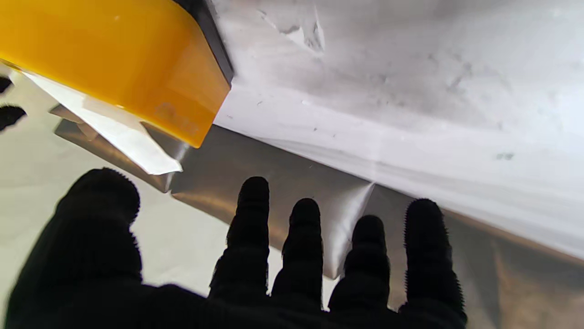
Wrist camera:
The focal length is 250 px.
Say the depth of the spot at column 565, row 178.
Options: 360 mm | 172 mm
172 mm

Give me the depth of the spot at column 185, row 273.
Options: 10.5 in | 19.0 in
19.0 in

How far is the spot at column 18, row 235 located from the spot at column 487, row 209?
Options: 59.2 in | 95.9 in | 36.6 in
36.6 in

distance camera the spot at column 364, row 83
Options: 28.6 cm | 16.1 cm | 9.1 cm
16.1 cm

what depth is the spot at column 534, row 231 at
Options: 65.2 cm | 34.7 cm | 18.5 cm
34.7 cm

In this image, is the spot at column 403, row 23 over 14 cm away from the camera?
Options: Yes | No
No

